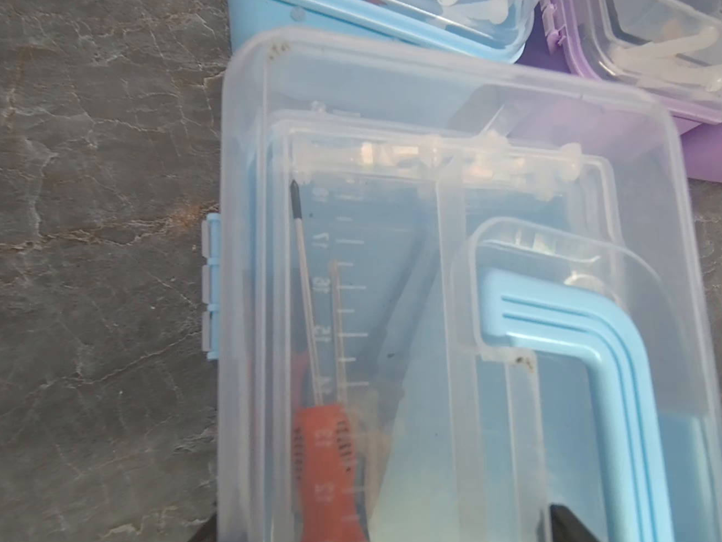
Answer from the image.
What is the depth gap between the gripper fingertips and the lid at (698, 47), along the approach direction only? Still 7.8 inches.
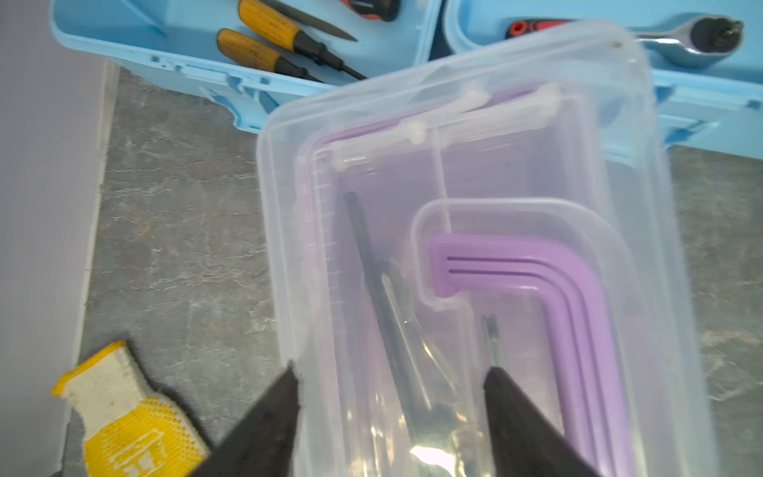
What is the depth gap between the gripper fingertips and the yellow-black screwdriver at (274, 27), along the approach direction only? Still 8.7 inches.
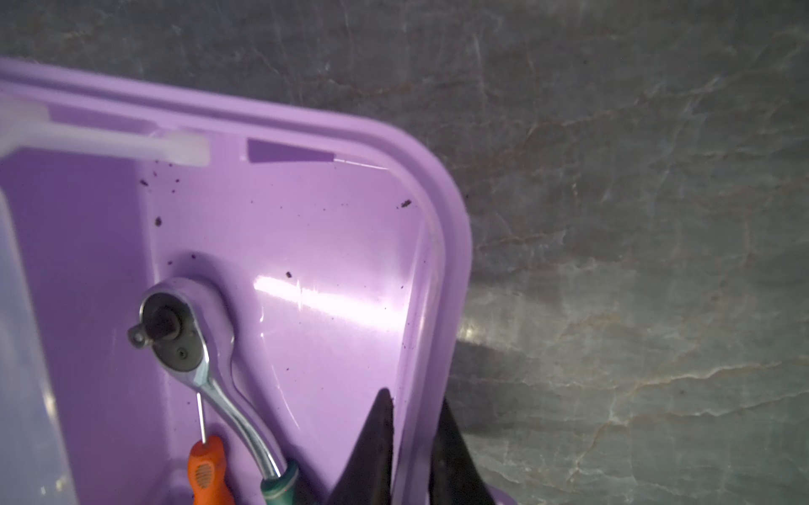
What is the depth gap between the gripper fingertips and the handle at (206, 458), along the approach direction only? Still 1.2 inches.
